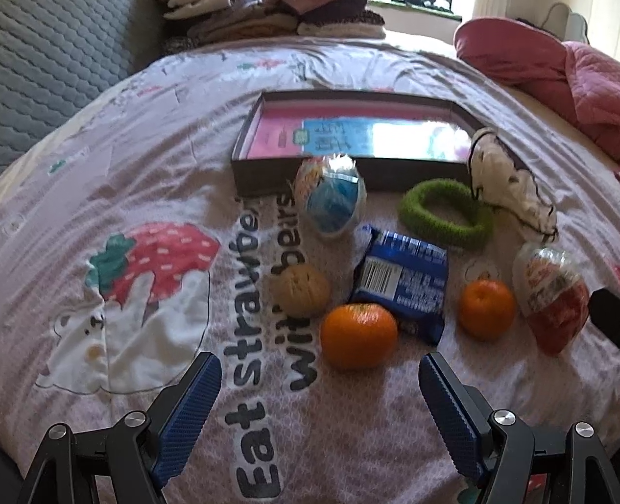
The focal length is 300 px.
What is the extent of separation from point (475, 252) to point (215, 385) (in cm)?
20.4

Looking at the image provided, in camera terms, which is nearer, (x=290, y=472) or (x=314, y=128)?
(x=290, y=472)

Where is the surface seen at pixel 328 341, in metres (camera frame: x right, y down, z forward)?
(0.009, 0.045, 0.149)

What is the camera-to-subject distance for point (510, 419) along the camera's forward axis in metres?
0.061

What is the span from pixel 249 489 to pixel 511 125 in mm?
622

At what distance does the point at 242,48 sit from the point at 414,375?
0.970 m

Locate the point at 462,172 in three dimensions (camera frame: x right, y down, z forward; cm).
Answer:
(14.1, -7.7, 25.1)

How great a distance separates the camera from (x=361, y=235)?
0.218 metres

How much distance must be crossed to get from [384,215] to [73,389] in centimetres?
26.7

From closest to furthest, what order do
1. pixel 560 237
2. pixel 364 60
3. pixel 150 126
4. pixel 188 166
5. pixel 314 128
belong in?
pixel 560 237 → pixel 188 166 → pixel 314 128 → pixel 150 126 → pixel 364 60

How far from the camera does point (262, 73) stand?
553 mm

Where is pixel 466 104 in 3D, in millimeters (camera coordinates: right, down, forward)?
(295, -291, 477)

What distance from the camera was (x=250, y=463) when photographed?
12.3 cm

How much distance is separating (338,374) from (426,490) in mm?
80

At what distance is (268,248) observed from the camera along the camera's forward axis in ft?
0.701

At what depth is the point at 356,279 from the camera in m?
0.180

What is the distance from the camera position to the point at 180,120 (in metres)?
0.400

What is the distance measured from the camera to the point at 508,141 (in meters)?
0.375

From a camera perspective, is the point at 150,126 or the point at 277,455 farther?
the point at 150,126

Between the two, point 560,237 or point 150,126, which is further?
point 150,126

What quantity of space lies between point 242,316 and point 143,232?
122 mm

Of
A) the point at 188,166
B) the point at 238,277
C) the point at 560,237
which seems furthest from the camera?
the point at 188,166

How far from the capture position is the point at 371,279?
0.174 m
